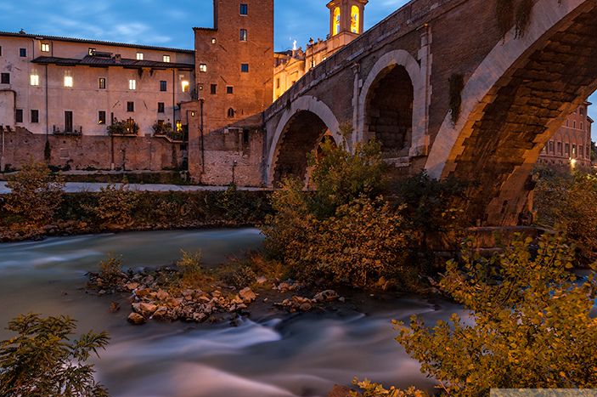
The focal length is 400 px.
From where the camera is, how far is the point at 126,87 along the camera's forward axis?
129ft

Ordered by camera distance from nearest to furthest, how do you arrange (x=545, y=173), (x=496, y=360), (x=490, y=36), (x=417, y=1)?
(x=496, y=360) → (x=490, y=36) → (x=417, y=1) → (x=545, y=173)

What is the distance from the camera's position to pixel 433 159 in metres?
11.7

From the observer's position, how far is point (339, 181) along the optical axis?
9.94 metres

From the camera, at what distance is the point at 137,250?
13413 millimetres

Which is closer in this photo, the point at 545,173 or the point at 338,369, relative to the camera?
the point at 338,369

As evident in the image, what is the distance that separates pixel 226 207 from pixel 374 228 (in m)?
10.9

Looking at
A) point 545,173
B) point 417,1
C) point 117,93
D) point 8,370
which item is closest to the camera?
point 8,370

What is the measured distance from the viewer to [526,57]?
29.9ft

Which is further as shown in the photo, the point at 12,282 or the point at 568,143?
the point at 568,143

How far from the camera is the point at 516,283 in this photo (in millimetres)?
3187

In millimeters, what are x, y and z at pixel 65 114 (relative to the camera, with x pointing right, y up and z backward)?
(-21613, 7833, -38221)

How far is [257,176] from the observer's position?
37.6m

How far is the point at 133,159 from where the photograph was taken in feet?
128

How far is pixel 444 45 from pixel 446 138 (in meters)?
2.66

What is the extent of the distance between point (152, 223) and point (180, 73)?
86.7 feet

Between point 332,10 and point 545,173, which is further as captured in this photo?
point 332,10

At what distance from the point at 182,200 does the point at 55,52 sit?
98.2 feet

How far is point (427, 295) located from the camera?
901 centimetres

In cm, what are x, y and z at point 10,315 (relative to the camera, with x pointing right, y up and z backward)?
(-554, -226, -793)

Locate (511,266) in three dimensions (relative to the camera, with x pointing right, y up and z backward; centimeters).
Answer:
(176, -56, -328)

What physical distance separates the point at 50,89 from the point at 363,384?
4329 centimetres

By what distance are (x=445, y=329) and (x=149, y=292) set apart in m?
7.13
